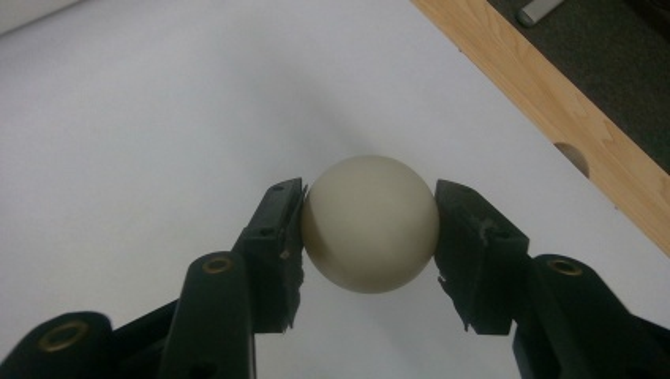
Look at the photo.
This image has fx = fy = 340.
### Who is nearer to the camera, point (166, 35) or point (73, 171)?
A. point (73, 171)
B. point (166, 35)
A

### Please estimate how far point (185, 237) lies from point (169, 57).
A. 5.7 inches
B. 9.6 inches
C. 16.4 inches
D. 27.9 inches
A

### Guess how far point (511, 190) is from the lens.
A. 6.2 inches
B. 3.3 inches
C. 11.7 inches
C

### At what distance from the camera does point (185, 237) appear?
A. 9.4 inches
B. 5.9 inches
A

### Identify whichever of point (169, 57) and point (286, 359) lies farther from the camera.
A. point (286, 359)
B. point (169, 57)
B

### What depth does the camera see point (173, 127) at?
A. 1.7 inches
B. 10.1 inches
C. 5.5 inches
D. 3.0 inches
B

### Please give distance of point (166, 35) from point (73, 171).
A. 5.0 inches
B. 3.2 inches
A

